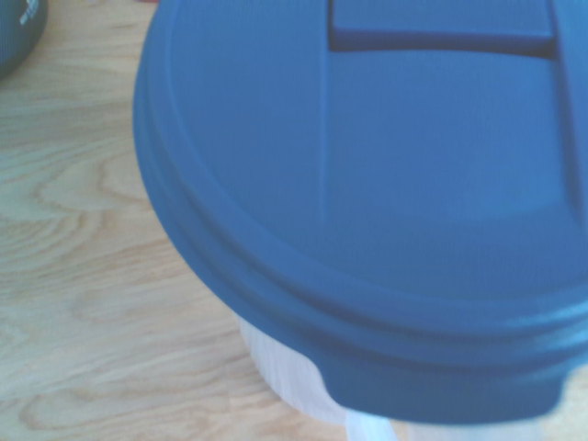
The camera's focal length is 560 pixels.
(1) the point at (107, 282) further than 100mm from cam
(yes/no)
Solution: yes
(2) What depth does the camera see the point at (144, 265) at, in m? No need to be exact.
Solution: 0.31m.
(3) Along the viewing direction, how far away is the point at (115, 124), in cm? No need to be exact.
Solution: 35cm or so.
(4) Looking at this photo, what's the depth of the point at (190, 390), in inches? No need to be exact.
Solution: I'd say 11in.
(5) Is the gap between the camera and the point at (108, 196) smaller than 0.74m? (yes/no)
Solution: yes
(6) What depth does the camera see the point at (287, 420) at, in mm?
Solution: Maybe 281mm.
